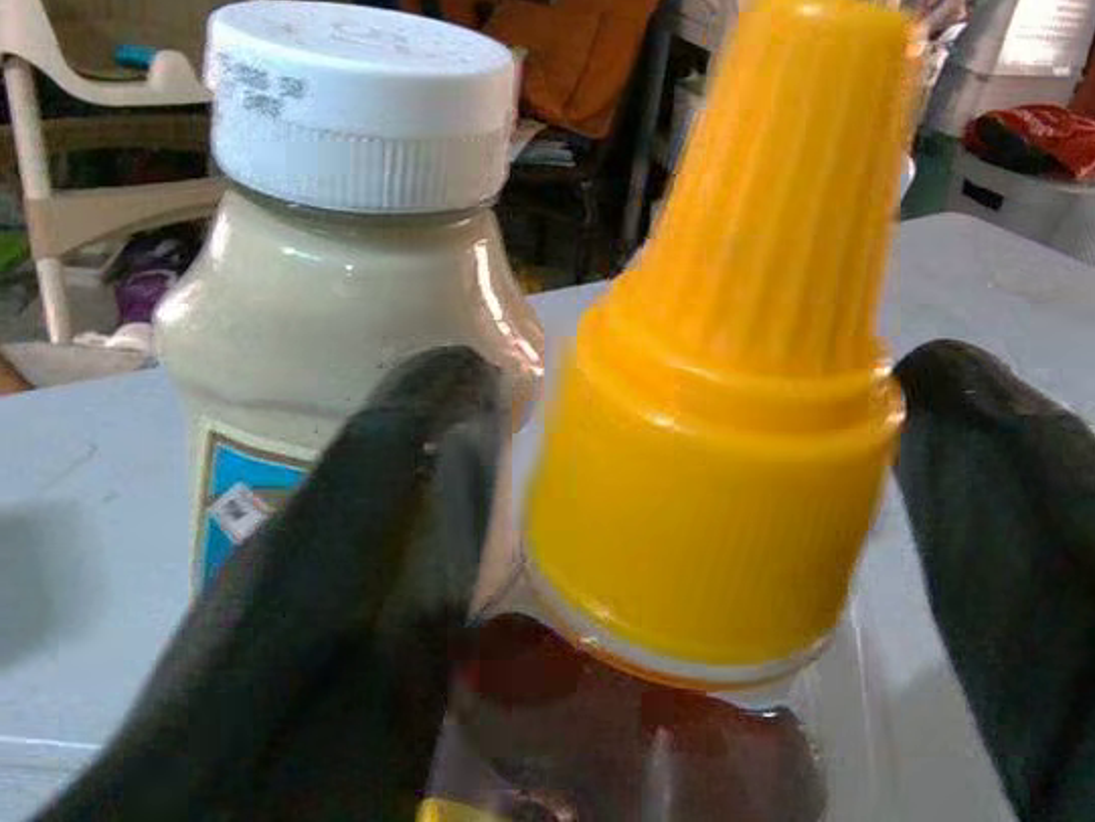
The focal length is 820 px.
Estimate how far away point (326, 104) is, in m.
0.100
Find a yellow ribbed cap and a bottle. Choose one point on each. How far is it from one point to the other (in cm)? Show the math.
Yellow ribbed cap: pixel (725, 416), depth ≈ 6.2 cm
Bottle: pixel (351, 256), depth ≈ 11.0 cm
Gap across the image ≈ 4.8 cm
Depth gap = 11.0 - 6.2 = 4.8 cm
Distance = √(gap across the image² + depth gap²) = √(4.8² + 4.8²) = 6.8 cm
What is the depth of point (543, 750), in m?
0.078
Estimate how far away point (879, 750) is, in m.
0.190
